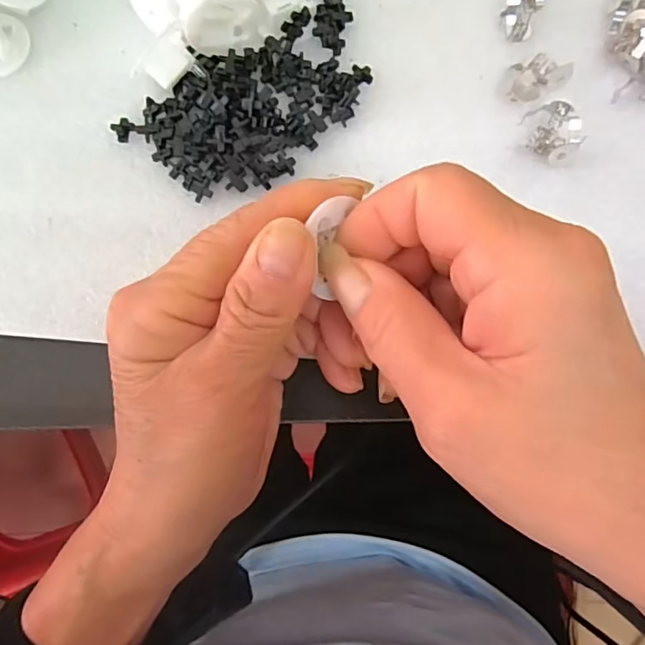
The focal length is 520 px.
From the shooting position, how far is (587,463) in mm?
121

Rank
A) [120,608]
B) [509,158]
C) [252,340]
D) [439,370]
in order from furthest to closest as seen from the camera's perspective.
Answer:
[509,158] → [120,608] → [252,340] → [439,370]

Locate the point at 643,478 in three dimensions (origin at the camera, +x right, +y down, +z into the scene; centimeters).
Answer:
(7.6, 3.7, 12.4)

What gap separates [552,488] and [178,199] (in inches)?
7.19

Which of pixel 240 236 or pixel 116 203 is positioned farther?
pixel 116 203

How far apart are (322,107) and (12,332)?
16.6cm

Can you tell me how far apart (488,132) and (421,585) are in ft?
0.819

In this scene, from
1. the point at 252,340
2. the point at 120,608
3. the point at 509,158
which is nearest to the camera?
the point at 252,340

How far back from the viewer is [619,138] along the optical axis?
0.229 m

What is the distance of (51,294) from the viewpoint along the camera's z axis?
0.732ft

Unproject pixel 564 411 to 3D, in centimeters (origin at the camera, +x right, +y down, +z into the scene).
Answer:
(5.5, 2.0, 12.0)

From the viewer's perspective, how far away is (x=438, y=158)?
0.232 meters

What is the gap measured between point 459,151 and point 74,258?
0.174 meters

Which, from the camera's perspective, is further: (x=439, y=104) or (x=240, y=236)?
(x=439, y=104)

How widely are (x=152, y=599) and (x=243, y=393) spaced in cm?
8.9

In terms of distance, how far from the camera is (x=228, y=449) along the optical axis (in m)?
0.158

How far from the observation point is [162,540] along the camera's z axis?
0.541ft

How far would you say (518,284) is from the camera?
12.1 cm

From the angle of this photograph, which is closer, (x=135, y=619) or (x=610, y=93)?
(x=135, y=619)

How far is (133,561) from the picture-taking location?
16.7 cm

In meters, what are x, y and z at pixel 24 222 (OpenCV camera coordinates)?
(-0.131, -0.044, 0.231)

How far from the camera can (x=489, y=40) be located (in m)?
0.240

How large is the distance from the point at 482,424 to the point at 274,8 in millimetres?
199
